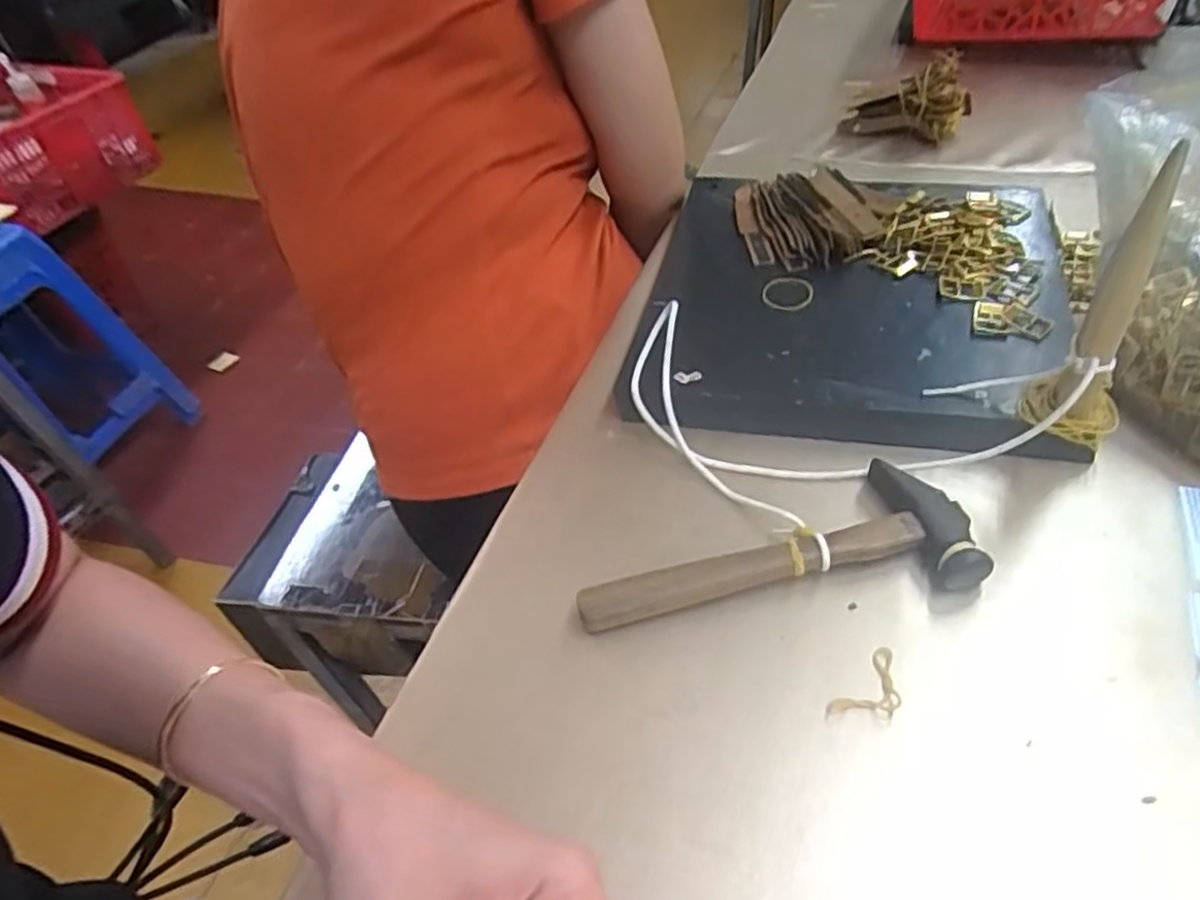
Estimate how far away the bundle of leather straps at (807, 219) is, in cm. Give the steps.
Endpoints: (737, 229), (901, 202)
Actual size ≈ 13.6 cm
Size in the image = √((901 - 737)² + (229 - 202)²) = 166 px
Focal length ≈ 730 px
Depth = focal length × actual size / size in the image = 730 × 13.6 / 166 = 59.8 cm
